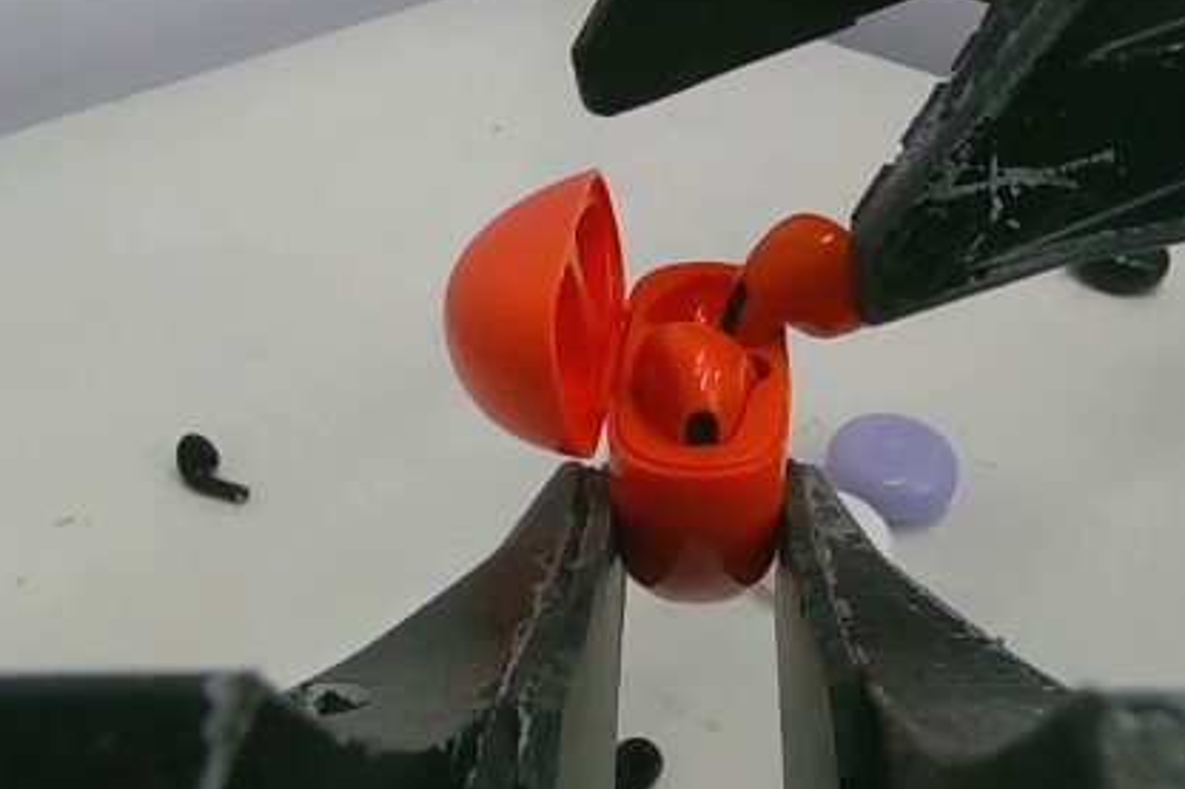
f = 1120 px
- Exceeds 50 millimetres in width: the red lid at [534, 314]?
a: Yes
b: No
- b: No
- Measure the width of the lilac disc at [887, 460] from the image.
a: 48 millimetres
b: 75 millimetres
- a: 48 millimetres
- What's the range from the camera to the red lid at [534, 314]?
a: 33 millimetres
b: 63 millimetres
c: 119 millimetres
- c: 119 millimetres
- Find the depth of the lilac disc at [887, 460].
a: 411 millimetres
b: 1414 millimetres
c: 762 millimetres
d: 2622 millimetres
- a: 411 millimetres
